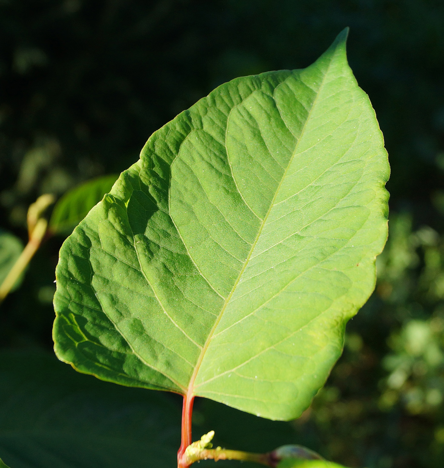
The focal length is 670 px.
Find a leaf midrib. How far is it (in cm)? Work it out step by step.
Pixel: (257, 237)
Opposite edges: (187, 396), (332, 56)
Apparent size = √((332 − 187)² + (396 − 56)²) = 370 px
Physical size ≈ 11.9 cm
Distance from the camera = focal length × physical size ÷ apparent size = 670 × 11.9 ÷ 370 = 21.5 cm
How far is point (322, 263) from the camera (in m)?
0.21
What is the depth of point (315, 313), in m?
0.20
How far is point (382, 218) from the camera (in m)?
0.20
